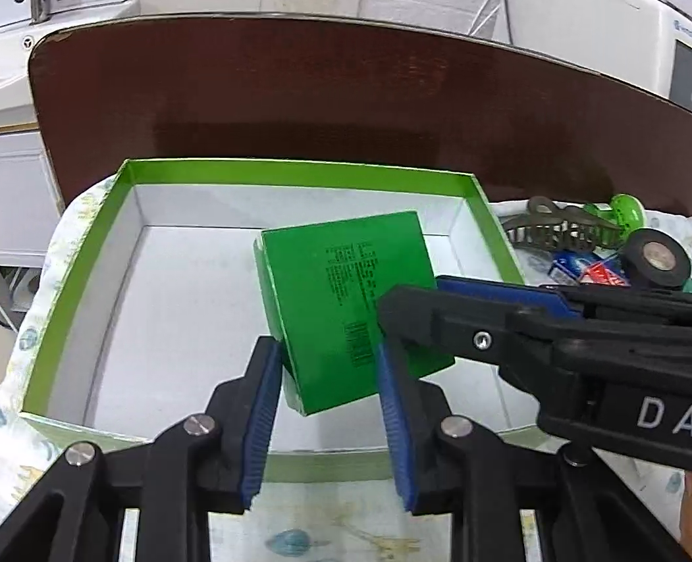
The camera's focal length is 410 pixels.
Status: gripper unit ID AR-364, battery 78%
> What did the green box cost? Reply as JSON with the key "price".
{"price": "can't tell from the photo"}
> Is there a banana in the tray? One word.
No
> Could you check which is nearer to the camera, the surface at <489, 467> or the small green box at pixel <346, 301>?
the surface at <489, 467>
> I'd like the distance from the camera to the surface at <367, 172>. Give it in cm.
around 28.1cm
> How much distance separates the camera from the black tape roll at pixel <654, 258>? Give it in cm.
around 27.4cm
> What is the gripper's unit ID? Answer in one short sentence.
The gripper's unit ID is AR-364.
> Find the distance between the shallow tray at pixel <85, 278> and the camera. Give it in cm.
around 20.6cm
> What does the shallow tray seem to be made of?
Cardboard
